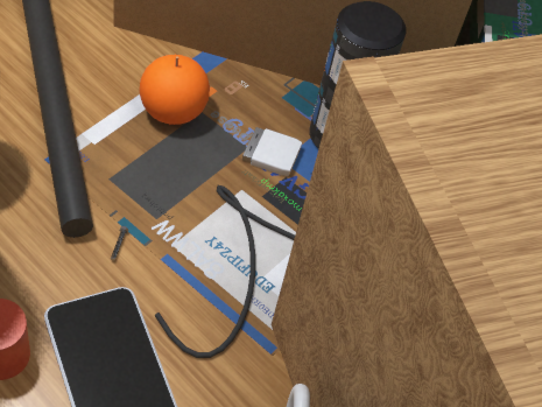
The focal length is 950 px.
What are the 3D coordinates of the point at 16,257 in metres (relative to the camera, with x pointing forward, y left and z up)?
(0.714, 0.194, -0.041)

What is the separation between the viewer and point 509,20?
0.802 meters

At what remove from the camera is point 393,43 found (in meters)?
0.719

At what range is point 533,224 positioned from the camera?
1.467ft

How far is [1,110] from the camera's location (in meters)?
0.801

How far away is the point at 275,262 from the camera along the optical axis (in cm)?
74.4

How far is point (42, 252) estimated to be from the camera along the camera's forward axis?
2.362 feet

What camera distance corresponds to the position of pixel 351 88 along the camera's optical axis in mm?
492

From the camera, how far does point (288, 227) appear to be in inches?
30.17

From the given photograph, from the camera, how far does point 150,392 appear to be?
654 mm
